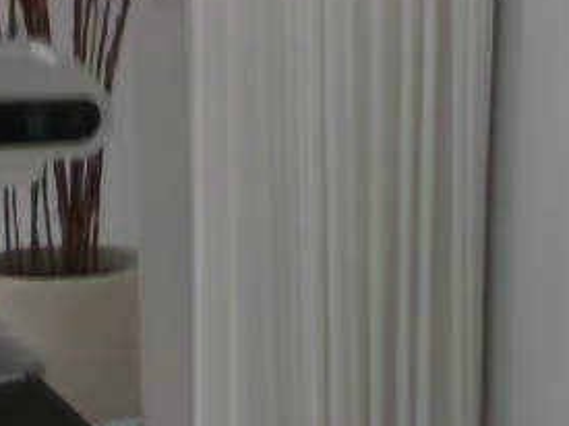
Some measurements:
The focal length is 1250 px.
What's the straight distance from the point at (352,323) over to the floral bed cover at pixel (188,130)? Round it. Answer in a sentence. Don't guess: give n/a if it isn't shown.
n/a
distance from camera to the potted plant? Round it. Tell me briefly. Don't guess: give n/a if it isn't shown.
Around 2.1 m.
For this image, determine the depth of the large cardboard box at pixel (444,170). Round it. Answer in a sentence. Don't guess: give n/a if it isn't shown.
n/a
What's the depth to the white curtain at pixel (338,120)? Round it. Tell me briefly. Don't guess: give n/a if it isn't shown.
1.6 m.
